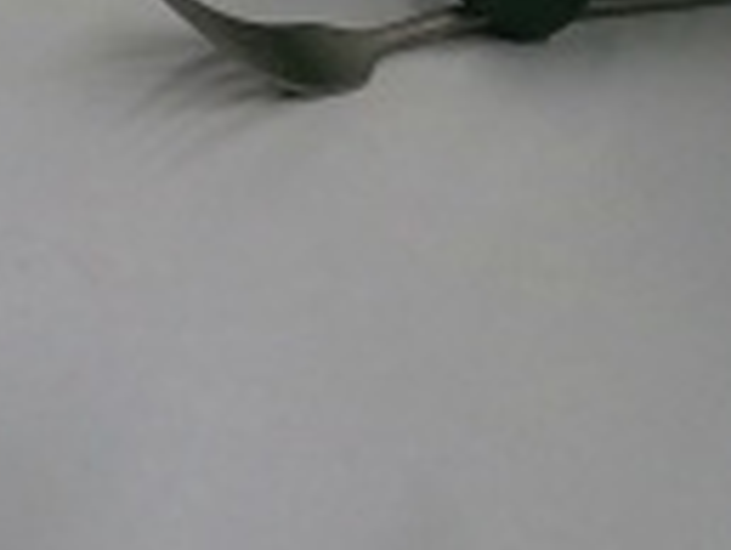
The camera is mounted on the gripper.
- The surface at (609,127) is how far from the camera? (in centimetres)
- 27.4 cm
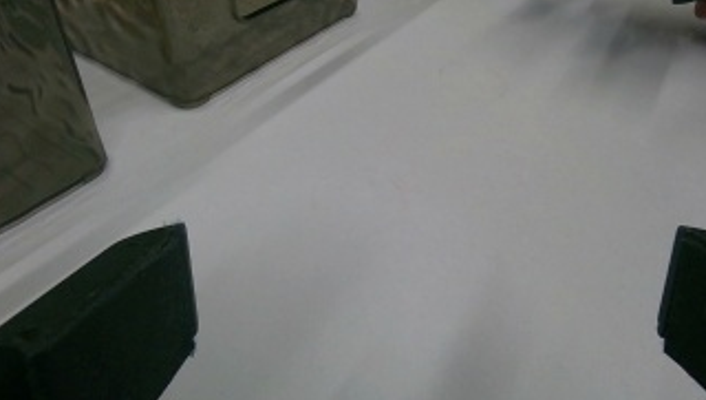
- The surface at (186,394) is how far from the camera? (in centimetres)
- 14.1 cm
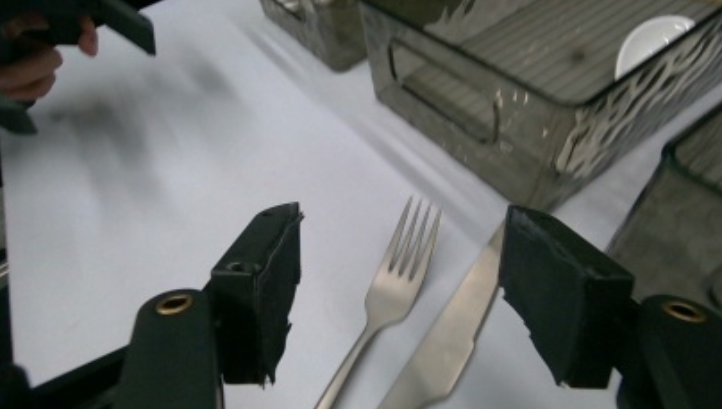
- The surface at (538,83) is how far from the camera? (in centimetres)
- 26.1 cm
